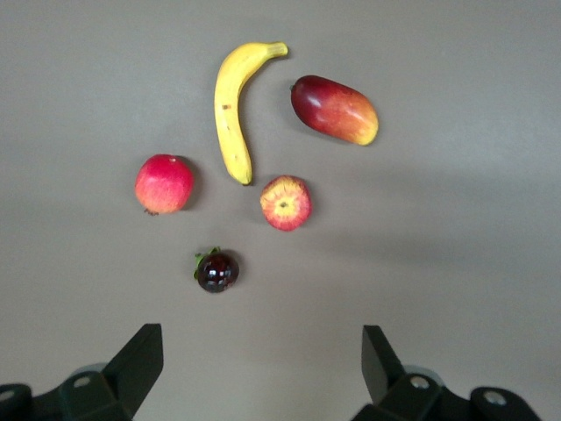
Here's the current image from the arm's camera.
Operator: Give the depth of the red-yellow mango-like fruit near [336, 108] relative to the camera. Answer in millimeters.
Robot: 412 millimeters.
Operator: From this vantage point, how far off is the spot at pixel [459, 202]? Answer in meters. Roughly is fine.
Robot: 0.48 meters.
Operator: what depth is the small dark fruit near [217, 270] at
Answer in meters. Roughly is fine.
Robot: 0.47 meters.
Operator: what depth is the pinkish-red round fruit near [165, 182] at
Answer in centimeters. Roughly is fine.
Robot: 43 centimeters.
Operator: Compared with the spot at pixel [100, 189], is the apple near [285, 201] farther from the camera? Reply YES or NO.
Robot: NO.
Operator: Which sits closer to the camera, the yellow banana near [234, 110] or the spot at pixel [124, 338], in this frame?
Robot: The yellow banana near [234, 110].
